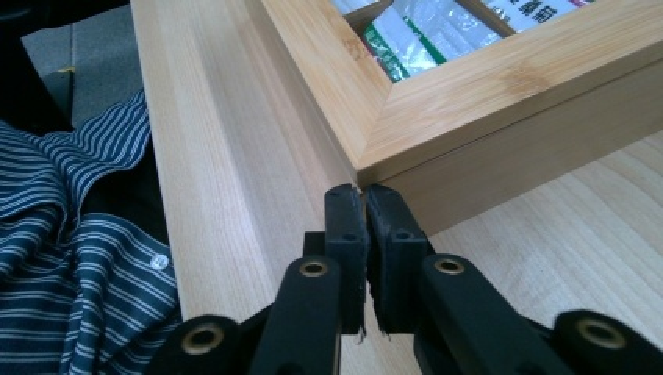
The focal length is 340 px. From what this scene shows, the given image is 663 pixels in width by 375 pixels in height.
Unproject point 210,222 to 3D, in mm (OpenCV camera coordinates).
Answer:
(-68, 20, 192)

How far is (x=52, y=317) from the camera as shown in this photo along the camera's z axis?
192mm

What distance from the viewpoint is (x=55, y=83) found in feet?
4.309

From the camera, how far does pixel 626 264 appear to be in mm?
150

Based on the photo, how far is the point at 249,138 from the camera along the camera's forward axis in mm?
217

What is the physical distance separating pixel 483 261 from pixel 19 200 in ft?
0.870

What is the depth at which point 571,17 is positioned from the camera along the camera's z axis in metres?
0.112

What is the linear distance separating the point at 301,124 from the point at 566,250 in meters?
0.158

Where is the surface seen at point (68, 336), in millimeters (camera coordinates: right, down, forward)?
(-151, 86, 193)

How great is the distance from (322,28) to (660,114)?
0.531 feet

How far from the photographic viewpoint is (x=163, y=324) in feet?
0.702

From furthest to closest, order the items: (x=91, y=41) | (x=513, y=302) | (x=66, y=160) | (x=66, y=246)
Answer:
(x=91, y=41), (x=66, y=160), (x=66, y=246), (x=513, y=302)

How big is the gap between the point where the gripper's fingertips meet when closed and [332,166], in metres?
0.087

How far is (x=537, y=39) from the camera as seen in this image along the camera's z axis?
0.359 ft

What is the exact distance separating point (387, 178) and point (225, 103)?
0.578 ft

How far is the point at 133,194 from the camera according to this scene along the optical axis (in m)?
0.286

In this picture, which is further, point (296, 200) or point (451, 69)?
point (296, 200)

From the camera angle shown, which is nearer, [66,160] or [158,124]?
[158,124]

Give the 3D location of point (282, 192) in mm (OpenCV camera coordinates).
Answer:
(-28, 3, 194)

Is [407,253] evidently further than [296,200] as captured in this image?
No

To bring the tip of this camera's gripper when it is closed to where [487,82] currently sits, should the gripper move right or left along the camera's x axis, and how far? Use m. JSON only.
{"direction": "right", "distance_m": 0.040}

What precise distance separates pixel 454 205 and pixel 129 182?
27.1 centimetres

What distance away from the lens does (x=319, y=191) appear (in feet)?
0.628

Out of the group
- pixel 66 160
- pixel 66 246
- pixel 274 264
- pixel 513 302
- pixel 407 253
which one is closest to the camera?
pixel 407 253

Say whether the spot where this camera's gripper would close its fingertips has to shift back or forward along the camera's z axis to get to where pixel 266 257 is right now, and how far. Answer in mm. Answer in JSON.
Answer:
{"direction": "forward", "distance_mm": 65}

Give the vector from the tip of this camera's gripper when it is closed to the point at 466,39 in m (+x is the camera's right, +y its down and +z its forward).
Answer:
(0.044, -0.063, 0.018)

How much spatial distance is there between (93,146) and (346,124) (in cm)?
32.6
